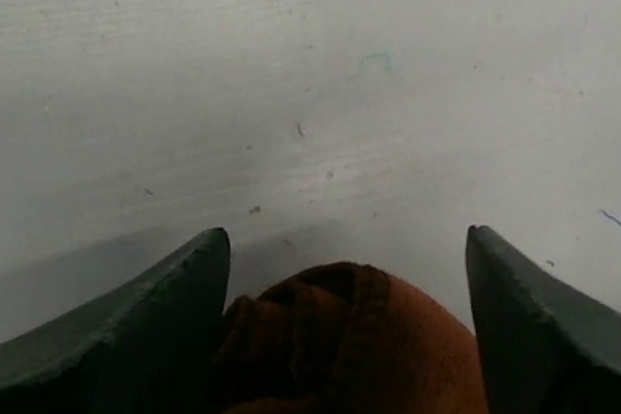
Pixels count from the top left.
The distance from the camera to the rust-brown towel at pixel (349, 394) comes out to 14.3 cm.
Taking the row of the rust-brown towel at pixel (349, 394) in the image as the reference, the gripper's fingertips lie above it.
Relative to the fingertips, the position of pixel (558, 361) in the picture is lower.
